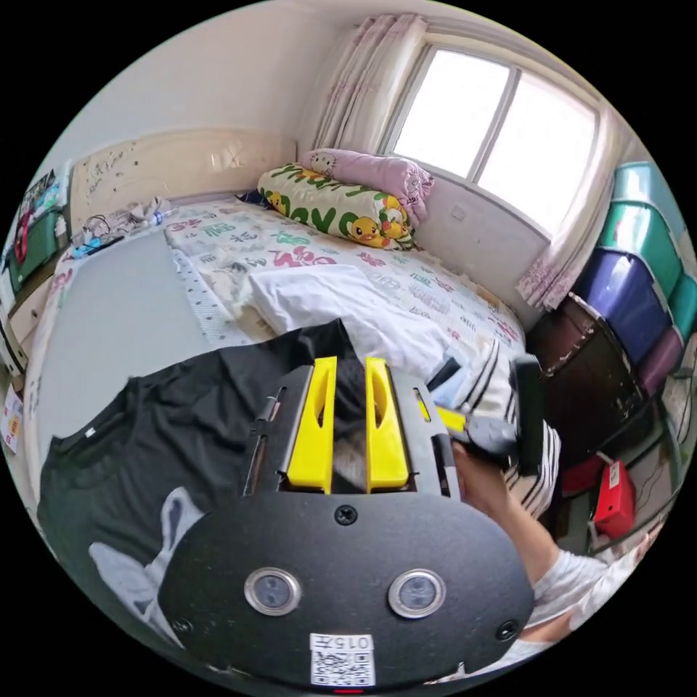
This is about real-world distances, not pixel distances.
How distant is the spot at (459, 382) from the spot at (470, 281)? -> 120.0 centimeters
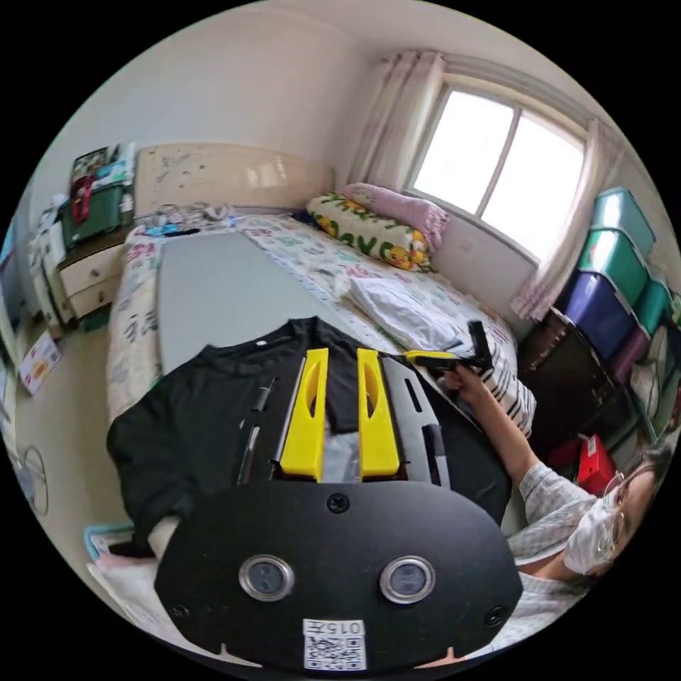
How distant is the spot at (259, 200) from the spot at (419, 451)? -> 231.1 centimeters
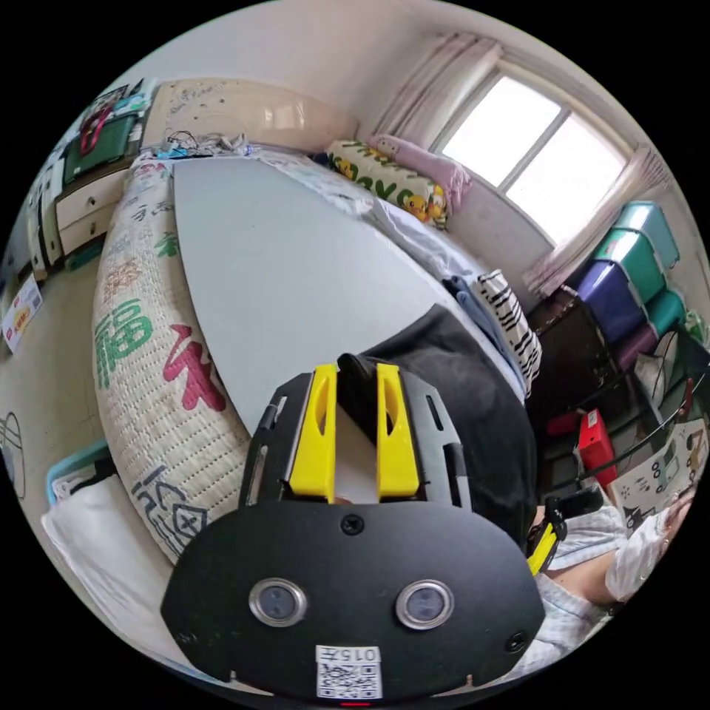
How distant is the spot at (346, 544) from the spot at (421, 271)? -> 61.2 centimeters
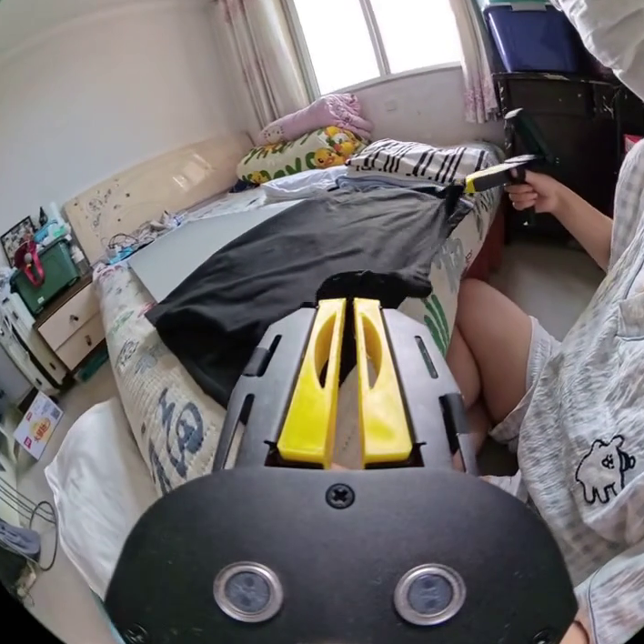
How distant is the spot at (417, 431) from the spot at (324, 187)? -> 86.7 centimeters
